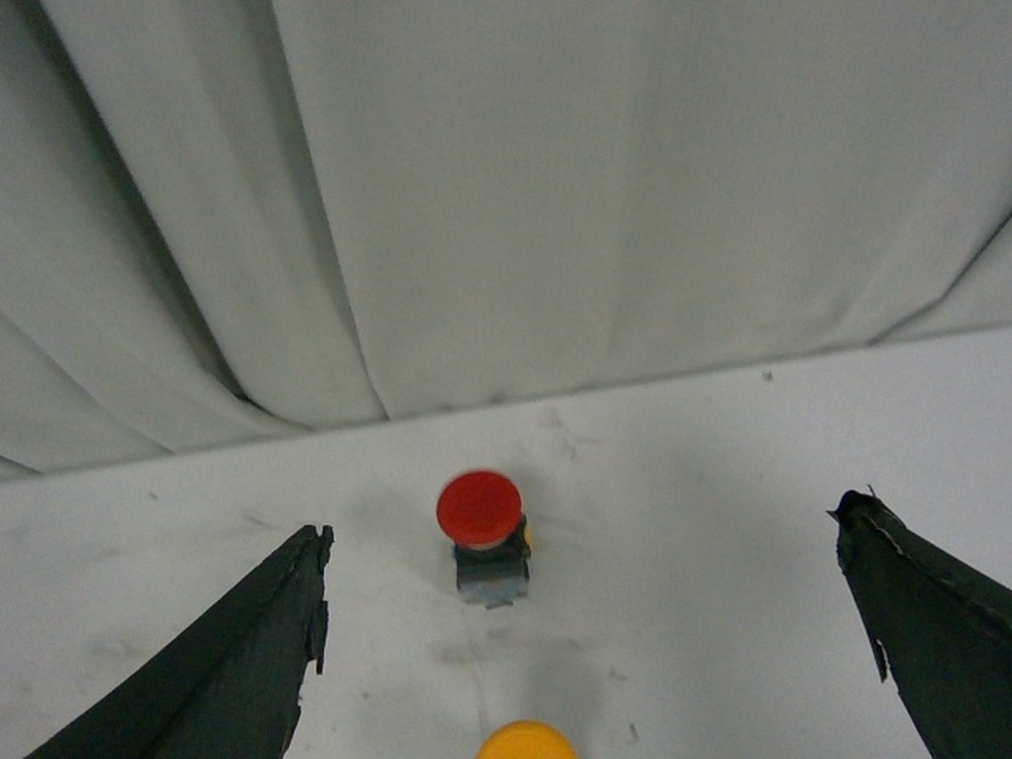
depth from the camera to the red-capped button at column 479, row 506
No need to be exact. 0.28 meters.
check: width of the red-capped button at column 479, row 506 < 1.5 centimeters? No.
